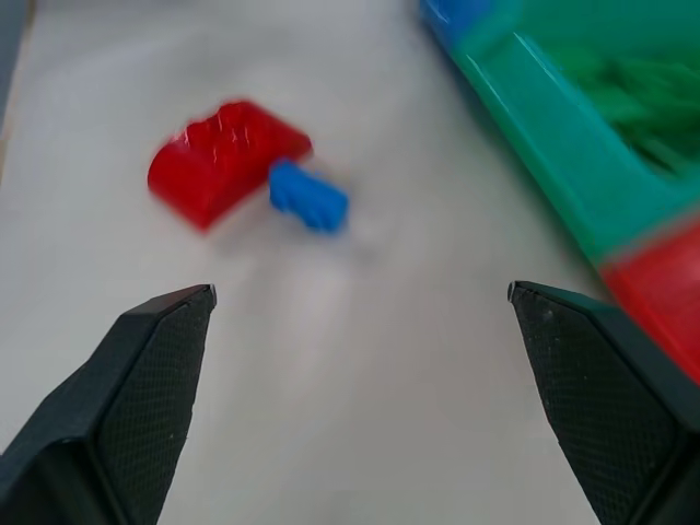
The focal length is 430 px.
What's the distance to the spot at x=618, y=209 from the camera position?
Roughly 15 centimetres
Which is the more faraway one, the spot at x=550, y=73 or the spot at x=653, y=101?
The spot at x=653, y=101
Which of the spot at x=275, y=318 and the spot at x=615, y=329 is at the front, depth-wise?
The spot at x=615, y=329
Between the spot at x=625, y=59 and the spot at x=133, y=485, which is further from where the shot was taken?
The spot at x=625, y=59
If you stretched a string from the spot at x=625, y=59 straight to the spot at x=275, y=318, how long would it be?
Roughly 22 centimetres
